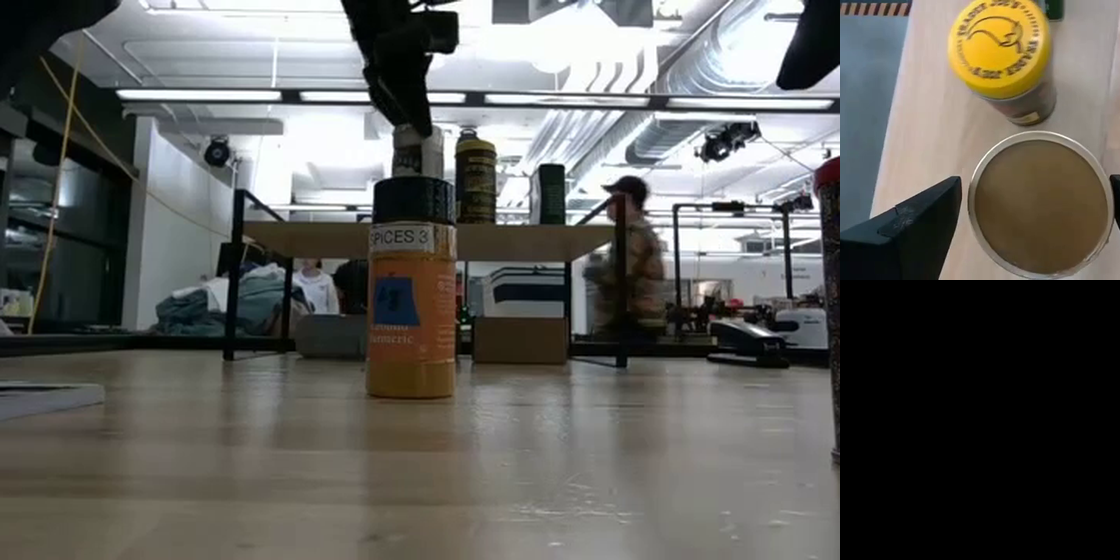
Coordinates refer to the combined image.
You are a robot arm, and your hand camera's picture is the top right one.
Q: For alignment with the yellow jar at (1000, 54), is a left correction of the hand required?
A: yes
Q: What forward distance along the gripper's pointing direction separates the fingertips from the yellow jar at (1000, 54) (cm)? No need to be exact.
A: roughly 2 centimeters
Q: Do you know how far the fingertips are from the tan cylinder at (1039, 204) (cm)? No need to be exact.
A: roughly 1 centimeter
